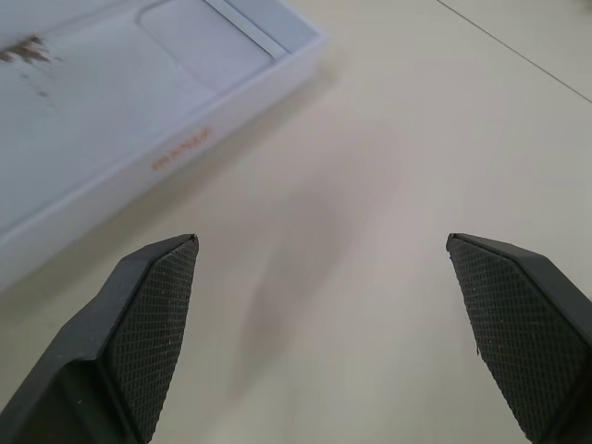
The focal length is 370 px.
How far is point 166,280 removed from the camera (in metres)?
0.078

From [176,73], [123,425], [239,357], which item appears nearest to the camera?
[123,425]

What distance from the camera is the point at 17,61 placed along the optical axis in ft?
0.543

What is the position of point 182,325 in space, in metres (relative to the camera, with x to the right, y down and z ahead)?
(-0.026, 0.025, 0.086)

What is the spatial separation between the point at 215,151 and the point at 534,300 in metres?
0.135

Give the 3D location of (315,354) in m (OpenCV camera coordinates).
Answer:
(0.009, 0.050, 0.137)

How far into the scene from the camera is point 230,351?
13.0 cm

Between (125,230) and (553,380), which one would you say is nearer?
(553,380)

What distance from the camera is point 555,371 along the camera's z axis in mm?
62

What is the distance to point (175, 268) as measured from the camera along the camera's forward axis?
0.083 m

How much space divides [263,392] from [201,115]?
4.29 inches

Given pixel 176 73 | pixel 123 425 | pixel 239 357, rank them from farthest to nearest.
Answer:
pixel 176 73 > pixel 239 357 > pixel 123 425

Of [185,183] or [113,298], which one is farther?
[185,183]

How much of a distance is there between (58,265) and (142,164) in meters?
0.047

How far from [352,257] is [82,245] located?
0.107m

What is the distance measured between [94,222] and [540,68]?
306 mm

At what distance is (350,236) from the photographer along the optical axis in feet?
0.532

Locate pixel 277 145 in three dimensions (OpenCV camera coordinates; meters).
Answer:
(-0.007, -0.036, 0.175)

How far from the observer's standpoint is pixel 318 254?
156 mm

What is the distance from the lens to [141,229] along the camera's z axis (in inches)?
5.55

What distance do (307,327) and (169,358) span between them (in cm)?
7.3

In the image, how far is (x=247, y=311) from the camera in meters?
0.138
